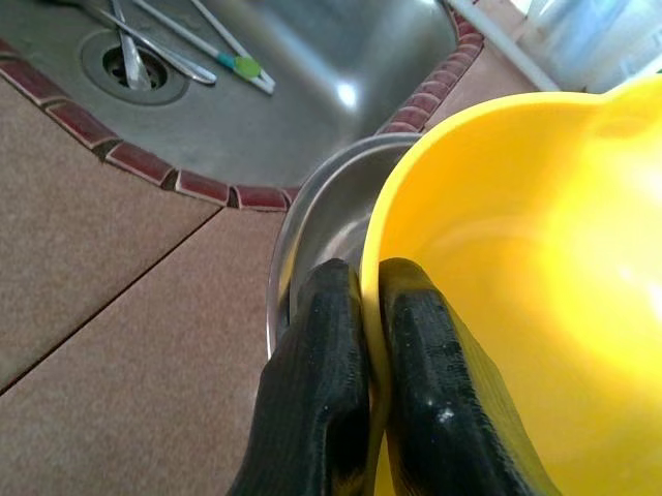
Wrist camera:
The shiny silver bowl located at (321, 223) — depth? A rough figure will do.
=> 14 cm
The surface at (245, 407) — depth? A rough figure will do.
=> 11 cm
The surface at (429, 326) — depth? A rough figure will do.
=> 7 cm
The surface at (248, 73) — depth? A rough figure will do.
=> 40 cm
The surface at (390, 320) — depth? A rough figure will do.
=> 7 cm
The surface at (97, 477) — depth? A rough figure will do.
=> 9 cm
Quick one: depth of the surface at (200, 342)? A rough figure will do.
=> 11 cm
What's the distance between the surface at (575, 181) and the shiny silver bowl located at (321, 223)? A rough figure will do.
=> 8 cm
